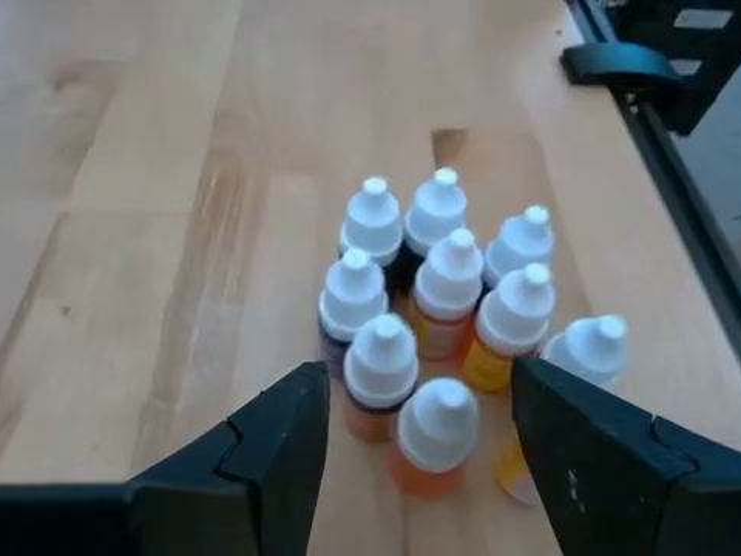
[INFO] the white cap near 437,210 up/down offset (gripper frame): 2.8 cm up
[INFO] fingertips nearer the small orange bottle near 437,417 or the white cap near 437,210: the small orange bottle
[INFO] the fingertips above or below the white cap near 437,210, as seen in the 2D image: below
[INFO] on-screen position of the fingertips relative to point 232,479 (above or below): above
